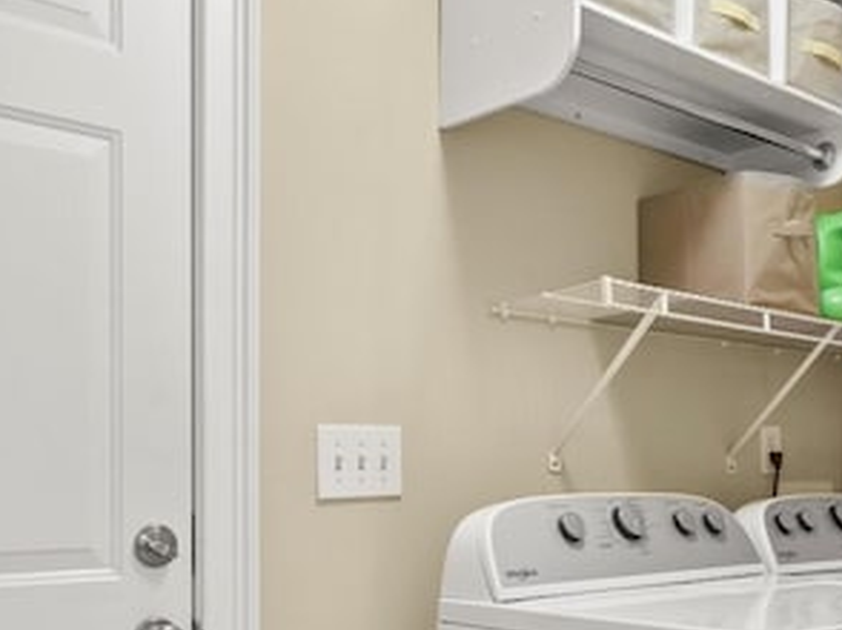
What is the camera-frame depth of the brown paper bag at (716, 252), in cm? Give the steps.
Edges: (636, 244), (813, 244)
True size across the line of sight ~ 36.3 cm
Size in pixels = 813 - 636 = 177 px
Focal length ~ 1110 px
Distance = focal length * true size / size in pixels = 1110 * 36.3 / 177 = 227.6 cm
